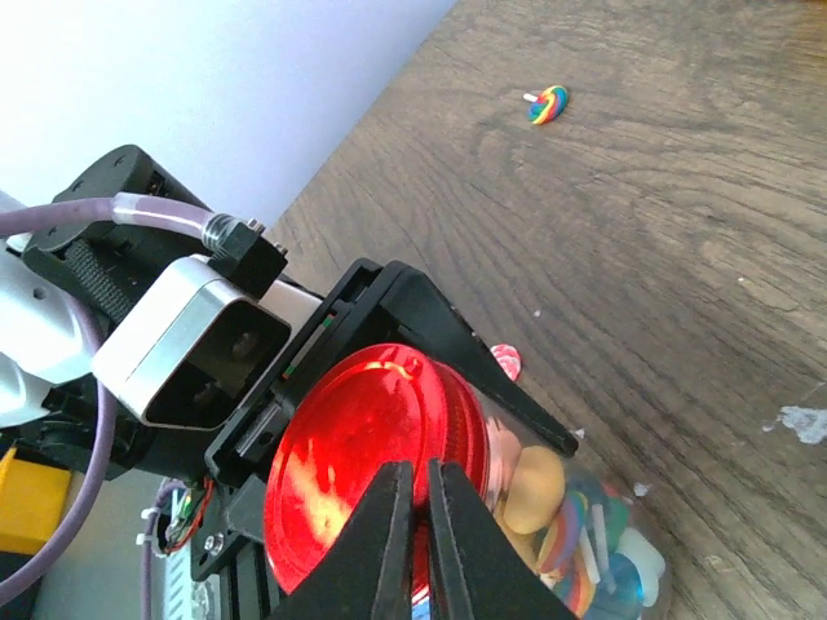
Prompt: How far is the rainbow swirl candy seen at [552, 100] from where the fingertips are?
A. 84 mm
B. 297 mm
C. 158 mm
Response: B. 297 mm

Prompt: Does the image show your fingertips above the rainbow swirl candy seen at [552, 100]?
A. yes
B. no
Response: B. no

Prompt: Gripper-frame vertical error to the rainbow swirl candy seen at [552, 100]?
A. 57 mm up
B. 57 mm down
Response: A. 57 mm up

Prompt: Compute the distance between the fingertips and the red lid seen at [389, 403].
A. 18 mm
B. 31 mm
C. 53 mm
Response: B. 31 mm

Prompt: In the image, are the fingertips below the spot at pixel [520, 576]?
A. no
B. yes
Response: A. no

